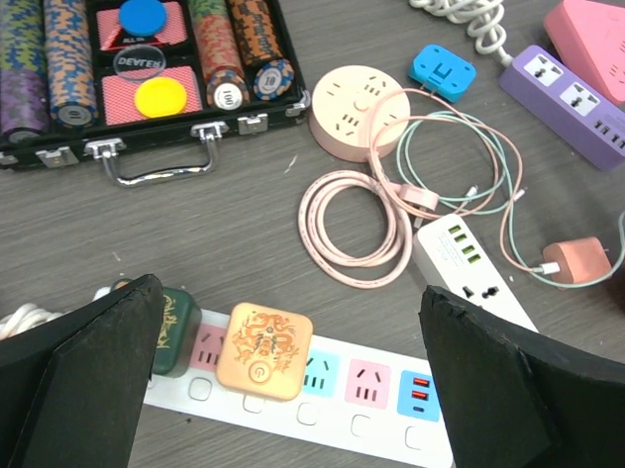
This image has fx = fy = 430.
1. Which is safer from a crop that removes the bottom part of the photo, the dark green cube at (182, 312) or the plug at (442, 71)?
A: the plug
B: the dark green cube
A: the plug
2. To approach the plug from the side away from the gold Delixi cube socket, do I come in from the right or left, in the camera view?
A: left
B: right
B: right
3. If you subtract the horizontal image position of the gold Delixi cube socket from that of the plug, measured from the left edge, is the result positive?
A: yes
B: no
A: yes
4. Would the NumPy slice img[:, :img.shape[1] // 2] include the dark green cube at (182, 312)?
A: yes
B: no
A: yes
